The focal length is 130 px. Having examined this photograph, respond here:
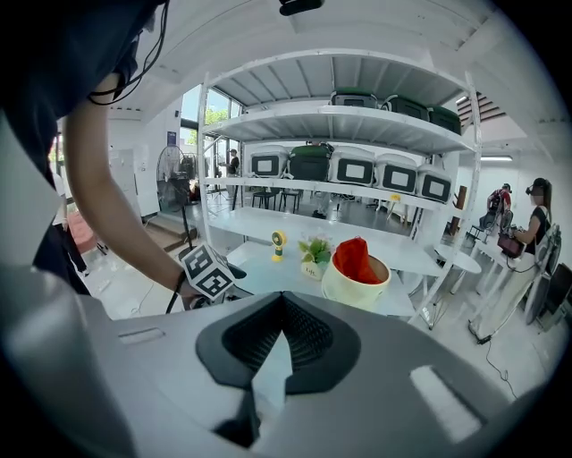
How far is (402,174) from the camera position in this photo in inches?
25.92

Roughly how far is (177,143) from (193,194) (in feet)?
5.362

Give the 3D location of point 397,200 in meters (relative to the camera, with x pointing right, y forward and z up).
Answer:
(0.595, 0.588, 0.138)

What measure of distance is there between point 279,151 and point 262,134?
446 mm

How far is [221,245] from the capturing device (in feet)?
6.632

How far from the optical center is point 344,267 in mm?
405

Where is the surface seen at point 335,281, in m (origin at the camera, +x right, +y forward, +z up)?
(0.133, 0.328, -0.143)

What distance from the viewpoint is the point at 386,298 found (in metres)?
0.926

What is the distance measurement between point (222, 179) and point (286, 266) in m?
0.779

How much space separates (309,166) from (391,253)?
85.2 centimetres

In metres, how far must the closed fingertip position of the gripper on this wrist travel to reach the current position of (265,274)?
0.493

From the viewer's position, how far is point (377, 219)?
2902 mm

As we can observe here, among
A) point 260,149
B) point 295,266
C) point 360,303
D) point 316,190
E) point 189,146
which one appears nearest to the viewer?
point 360,303

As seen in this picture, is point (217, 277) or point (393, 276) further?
point (393, 276)

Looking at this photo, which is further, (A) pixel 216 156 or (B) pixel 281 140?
(A) pixel 216 156

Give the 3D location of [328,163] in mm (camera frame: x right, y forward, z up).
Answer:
(293, 835, 427)

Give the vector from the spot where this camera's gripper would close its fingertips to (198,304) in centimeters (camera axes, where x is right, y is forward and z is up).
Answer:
(-18.8, 14.5, -12.4)

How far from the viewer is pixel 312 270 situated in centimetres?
53.9

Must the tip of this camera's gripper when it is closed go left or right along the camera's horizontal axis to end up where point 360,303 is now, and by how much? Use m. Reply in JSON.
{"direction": "right", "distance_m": 0.197}

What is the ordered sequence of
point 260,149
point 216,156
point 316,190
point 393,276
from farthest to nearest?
point 216,156, point 393,276, point 260,149, point 316,190

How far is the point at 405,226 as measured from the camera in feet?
8.054

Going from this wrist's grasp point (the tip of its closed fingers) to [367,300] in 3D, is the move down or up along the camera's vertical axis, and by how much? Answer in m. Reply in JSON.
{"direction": "down", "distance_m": 0.129}

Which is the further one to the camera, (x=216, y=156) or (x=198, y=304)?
(x=216, y=156)

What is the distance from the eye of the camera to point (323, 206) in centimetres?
282.8

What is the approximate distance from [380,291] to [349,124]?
94.3 cm

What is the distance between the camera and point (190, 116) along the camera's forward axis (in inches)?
130.42

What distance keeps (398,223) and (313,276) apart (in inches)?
134.30
